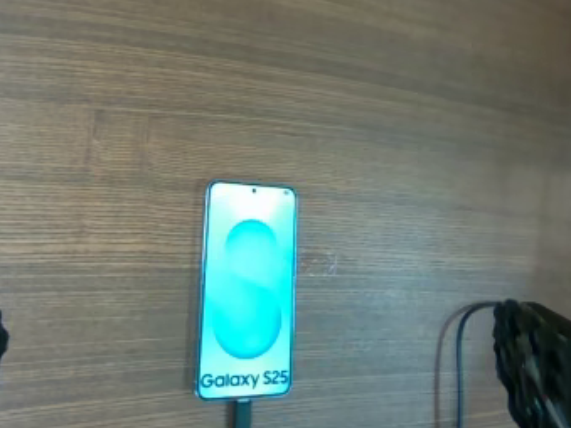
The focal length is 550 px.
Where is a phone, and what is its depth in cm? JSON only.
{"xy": [250, 209], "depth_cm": 38.9}
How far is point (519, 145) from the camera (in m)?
0.53
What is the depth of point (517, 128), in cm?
52.8
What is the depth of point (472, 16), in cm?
52.8
